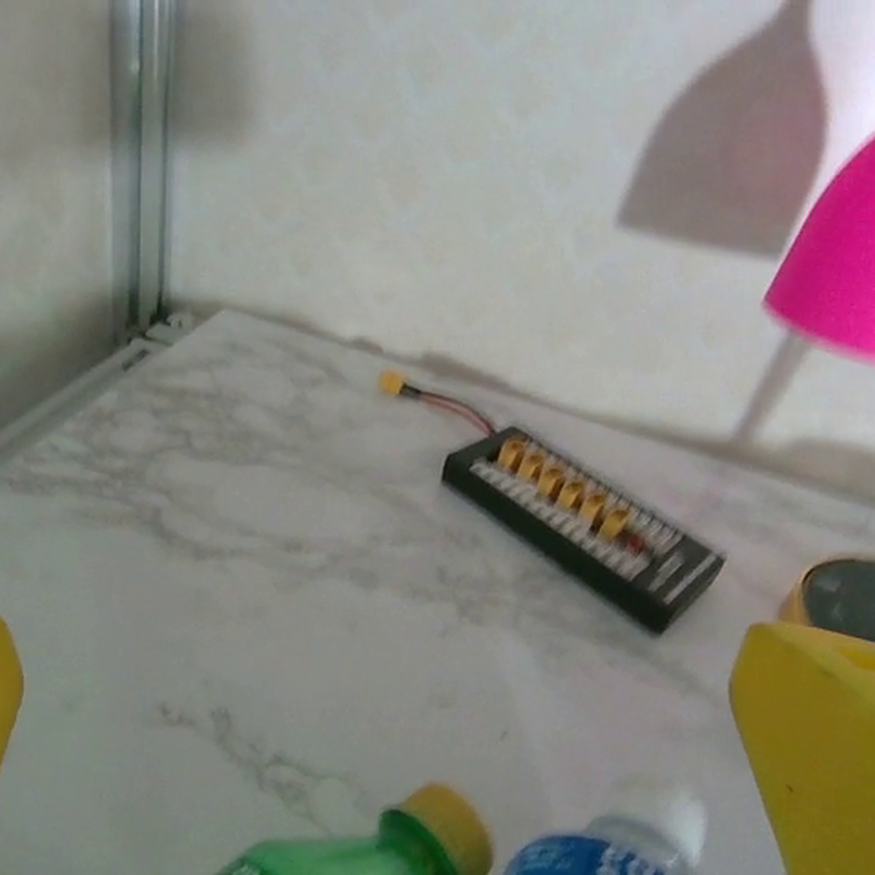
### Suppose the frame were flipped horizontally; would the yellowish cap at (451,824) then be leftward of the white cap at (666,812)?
no

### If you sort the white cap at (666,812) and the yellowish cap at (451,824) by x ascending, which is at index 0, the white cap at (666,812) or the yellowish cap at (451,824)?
the yellowish cap

